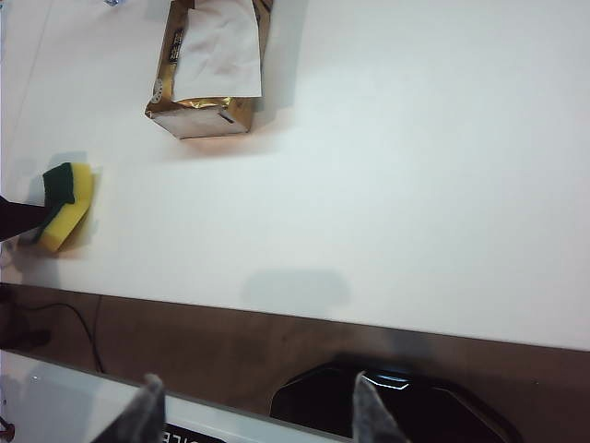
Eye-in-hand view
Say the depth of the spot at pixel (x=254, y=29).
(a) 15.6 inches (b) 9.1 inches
a
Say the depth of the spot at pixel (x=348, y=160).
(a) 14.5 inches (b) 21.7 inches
a
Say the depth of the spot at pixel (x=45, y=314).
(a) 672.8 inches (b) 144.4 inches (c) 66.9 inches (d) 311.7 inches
c
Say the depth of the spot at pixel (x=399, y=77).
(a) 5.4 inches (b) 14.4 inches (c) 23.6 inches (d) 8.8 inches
b
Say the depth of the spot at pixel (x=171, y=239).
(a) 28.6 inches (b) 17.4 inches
b
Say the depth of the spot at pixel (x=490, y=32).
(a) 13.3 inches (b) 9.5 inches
a
